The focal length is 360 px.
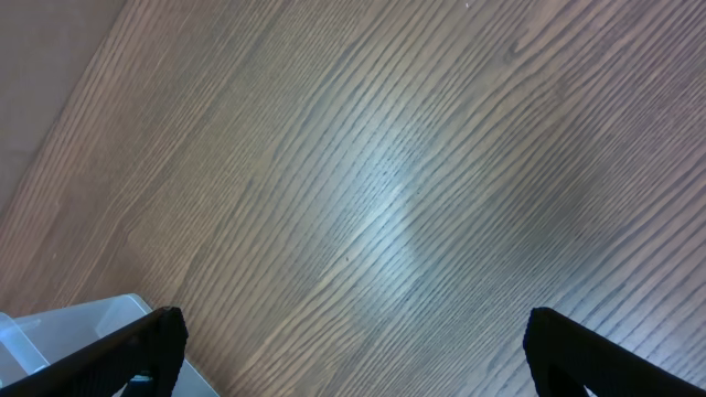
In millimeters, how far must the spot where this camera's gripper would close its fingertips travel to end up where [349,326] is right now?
271

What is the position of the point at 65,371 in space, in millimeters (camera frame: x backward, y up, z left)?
(-62, -30, 50)

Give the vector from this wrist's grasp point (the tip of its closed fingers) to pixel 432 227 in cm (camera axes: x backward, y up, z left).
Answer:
(-23.1, 0.7, -7.6)

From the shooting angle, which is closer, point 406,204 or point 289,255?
point 406,204

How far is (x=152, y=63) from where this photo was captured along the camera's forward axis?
1.305 ft

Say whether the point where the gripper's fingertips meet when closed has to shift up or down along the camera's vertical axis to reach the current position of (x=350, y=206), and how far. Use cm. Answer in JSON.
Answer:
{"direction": "up", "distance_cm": 2.6}

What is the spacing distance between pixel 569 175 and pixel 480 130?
0.267 ft

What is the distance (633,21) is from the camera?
28.0 cm

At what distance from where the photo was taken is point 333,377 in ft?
1.17

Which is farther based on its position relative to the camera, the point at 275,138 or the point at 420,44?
the point at 275,138

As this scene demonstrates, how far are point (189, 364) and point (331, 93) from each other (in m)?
0.33

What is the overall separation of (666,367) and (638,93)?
0.22 m

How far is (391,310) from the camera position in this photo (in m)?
0.34

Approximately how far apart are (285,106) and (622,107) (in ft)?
0.96

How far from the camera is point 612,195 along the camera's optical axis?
288 mm

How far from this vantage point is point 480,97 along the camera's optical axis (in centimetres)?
31.1

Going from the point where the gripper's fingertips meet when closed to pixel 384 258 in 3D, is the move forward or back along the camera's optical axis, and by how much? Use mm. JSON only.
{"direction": "forward", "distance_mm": 243}

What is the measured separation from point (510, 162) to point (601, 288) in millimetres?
127

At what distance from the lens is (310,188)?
0.35 metres

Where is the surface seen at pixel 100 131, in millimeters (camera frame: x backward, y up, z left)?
(-420, 77, 295)

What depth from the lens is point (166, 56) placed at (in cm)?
39.3

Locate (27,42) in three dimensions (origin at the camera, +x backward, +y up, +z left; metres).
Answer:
(-0.369, 0.161, 0.336)

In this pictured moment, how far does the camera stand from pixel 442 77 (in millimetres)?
319

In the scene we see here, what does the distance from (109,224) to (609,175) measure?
51.6 cm
